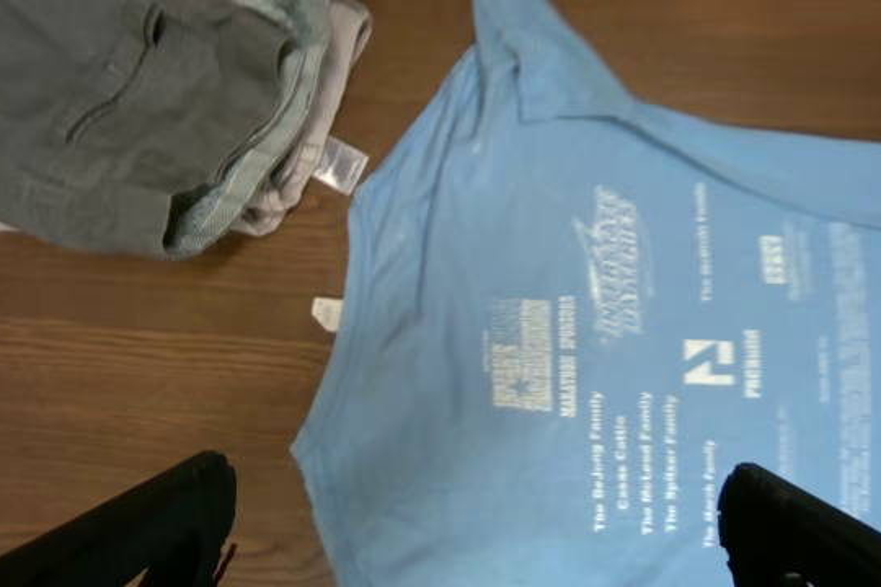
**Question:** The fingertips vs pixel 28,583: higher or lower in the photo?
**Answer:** higher

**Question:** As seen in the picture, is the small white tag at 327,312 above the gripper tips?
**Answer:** yes

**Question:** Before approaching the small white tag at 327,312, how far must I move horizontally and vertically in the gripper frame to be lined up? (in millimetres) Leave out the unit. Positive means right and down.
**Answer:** -128, 134

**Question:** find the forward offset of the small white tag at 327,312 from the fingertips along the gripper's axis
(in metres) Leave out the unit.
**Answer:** 0.316

